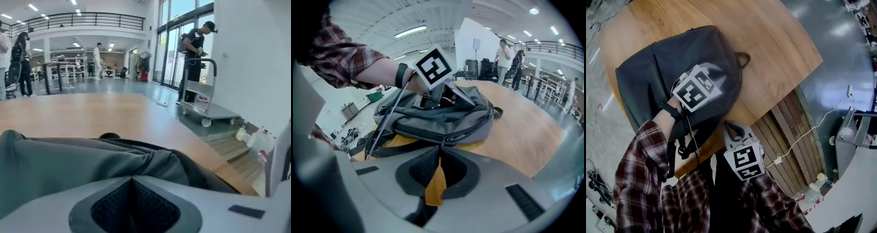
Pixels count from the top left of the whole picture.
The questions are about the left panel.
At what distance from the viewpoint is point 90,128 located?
10.37 inches

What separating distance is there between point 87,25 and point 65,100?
5.987 metres

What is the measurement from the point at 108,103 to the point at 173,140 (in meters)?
0.319

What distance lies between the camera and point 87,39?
4528 mm

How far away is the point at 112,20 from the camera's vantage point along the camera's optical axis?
14.446 feet

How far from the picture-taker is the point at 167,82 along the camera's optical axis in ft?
14.916

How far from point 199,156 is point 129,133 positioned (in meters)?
0.170

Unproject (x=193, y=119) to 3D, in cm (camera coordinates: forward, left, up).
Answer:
(173.6, -78.4, -5.0)

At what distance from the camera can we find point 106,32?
4.501m

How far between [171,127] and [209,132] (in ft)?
4.455

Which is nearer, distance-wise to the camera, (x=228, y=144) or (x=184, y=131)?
(x=184, y=131)

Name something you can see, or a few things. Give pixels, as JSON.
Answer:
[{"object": "cart", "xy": [203, 105]}]

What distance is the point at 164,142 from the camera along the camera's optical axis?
252mm

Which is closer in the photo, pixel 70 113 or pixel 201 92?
pixel 70 113

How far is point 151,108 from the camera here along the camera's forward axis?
0.465 m

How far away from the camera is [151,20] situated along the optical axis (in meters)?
4.252

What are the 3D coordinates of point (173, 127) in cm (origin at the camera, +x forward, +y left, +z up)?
(33.5, -8.6, -3.2)
